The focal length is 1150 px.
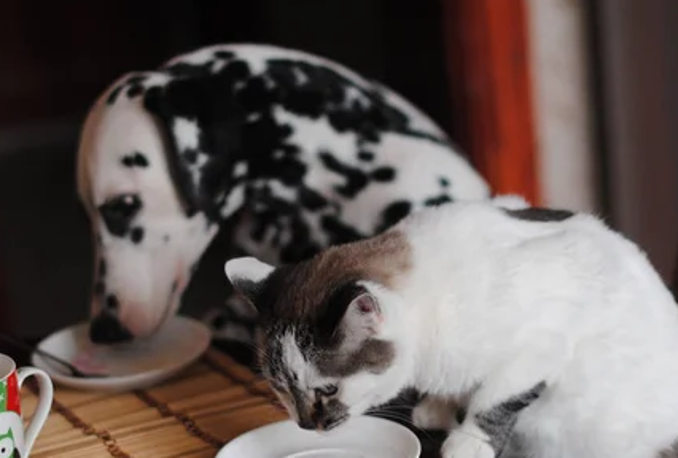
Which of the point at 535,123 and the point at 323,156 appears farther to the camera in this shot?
the point at 535,123

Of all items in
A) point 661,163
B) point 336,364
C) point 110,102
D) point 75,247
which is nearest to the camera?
point 336,364

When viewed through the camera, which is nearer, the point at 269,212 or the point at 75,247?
the point at 269,212

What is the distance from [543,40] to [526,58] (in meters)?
0.05

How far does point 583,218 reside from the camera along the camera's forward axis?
1.13 metres

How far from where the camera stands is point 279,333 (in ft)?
3.34

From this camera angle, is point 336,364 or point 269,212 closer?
point 336,364

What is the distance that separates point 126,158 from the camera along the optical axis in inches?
49.2

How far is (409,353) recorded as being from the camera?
1.03m

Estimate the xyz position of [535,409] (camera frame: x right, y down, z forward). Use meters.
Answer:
(0.18, 0.17, 1.06)

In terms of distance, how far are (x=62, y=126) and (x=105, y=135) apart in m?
2.84

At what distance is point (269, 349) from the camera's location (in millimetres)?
1031

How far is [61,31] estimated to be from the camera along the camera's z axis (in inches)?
155

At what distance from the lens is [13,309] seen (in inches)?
122

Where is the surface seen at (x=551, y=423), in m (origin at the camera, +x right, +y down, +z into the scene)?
(0.20, 0.18, 1.06)

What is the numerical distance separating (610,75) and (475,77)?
22cm

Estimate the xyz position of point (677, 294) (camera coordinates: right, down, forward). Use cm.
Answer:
(38, 7, 131)

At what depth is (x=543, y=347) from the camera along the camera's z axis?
1.02 m

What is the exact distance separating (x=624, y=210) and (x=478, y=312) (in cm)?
95

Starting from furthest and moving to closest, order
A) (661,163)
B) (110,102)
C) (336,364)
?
1. (661,163)
2. (110,102)
3. (336,364)

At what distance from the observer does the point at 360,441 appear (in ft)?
3.36

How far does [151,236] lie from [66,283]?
6.89 feet

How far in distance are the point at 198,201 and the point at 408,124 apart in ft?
0.88
